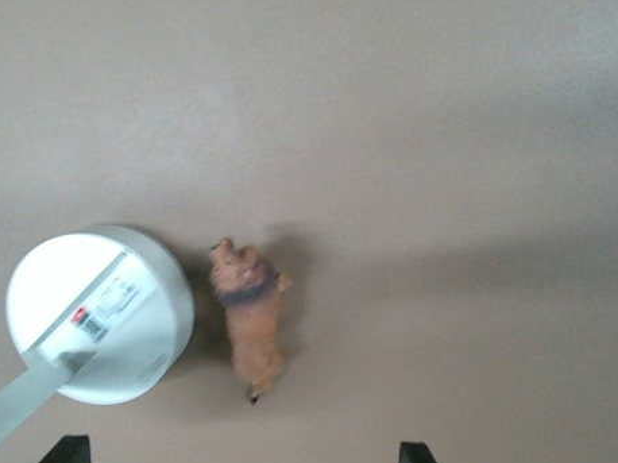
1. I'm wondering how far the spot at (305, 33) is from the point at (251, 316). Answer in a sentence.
I'd say 0.167 m.
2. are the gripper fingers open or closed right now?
open
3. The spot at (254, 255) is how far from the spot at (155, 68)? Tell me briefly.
Around 0.138 m, point to point.
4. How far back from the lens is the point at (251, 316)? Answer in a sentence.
The camera is 0.287 m from the point at (251, 316).
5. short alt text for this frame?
Brown animal figurine beside a white round object
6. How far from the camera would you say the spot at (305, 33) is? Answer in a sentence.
It's roughly 0.314 m from the lens.
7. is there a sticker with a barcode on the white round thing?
Yes, there's a label with a barcode on it.
